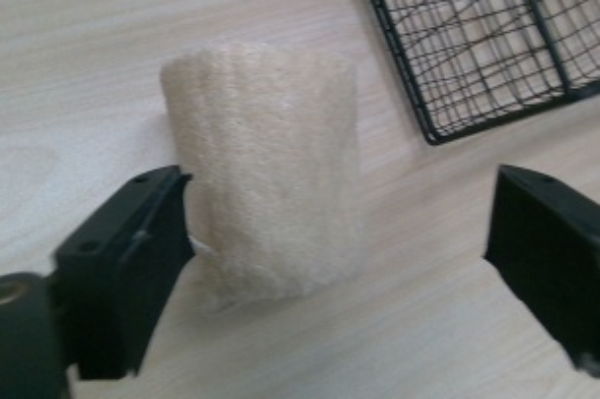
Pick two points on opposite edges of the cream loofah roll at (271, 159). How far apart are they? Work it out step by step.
True span ≈ 7.3 cm
Opposite edges: (252, 45), (294, 293)
Apparent span = √((294 − 252)² + (293 − 45)²) = 252 px
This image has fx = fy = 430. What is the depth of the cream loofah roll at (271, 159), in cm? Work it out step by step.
Distance from the camera = focal length × true span / apparent span = 430 × 7.3 / 252 = 12.5 cm
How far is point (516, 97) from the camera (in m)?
0.23
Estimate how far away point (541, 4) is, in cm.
24.3
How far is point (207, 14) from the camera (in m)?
0.19
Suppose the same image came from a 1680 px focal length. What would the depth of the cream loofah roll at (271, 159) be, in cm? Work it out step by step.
Distance from the camera = focal length × true span / apparent span = 1680 × 7.3 / 252 = 48.7 cm
